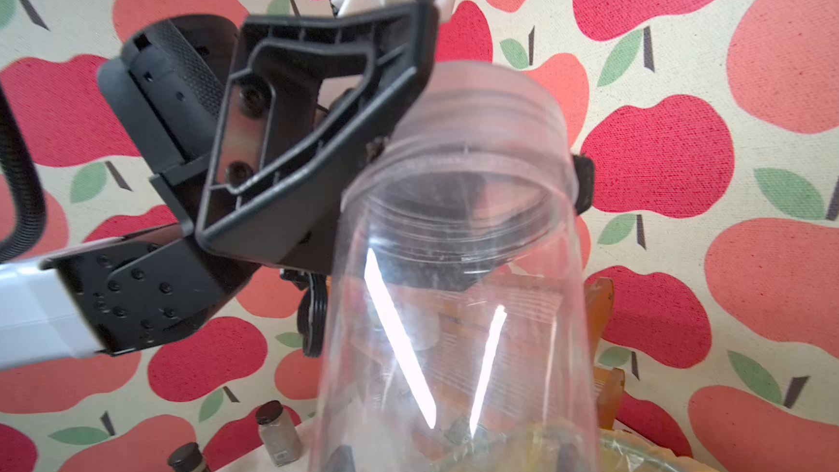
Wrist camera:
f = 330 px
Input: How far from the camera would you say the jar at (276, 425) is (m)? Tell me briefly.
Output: Somewhere near 0.577 metres.
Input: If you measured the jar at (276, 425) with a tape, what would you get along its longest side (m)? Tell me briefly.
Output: It comes to about 0.112 metres.
